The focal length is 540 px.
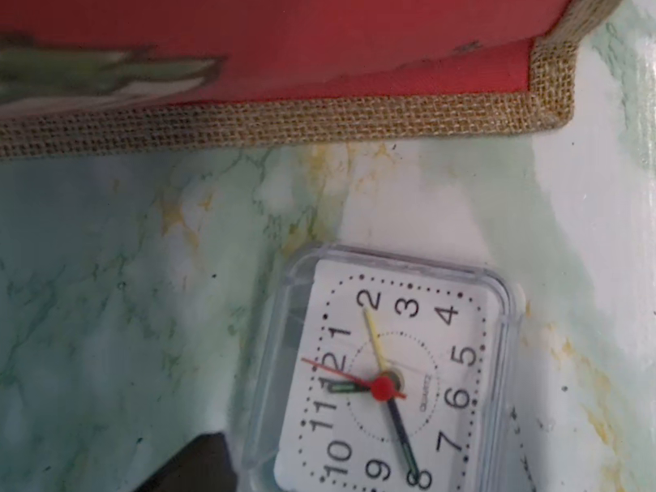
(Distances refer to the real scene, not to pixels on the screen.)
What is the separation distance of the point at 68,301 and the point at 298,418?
3.03 inches

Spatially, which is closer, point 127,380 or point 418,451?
point 418,451

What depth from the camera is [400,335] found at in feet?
0.45

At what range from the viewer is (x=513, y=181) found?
15.5cm

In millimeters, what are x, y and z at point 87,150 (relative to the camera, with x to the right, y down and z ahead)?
(-65, -27, 178)

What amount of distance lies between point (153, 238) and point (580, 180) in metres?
0.12

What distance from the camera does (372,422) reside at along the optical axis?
0.455ft

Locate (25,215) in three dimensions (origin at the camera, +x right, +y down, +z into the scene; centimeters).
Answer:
(-8.1, -1.0, 18.4)

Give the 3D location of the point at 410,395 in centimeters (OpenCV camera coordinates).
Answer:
(2.1, 3.3, 13.6)

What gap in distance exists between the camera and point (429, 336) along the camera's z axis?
135 mm

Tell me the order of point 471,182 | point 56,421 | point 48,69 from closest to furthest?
point 48,69 < point 471,182 < point 56,421

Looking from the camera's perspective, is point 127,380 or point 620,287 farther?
point 127,380

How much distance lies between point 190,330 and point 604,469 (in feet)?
0.40

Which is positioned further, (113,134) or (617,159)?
(113,134)

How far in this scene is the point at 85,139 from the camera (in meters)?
0.18

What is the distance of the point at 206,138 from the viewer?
17.0 cm

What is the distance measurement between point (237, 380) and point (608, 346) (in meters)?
0.10

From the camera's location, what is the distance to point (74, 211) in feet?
0.59

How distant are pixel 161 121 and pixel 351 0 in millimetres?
102

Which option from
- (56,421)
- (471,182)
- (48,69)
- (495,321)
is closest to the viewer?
(48,69)

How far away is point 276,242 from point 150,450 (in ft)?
0.20

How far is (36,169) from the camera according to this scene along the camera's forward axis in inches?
7.25

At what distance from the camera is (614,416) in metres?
0.15
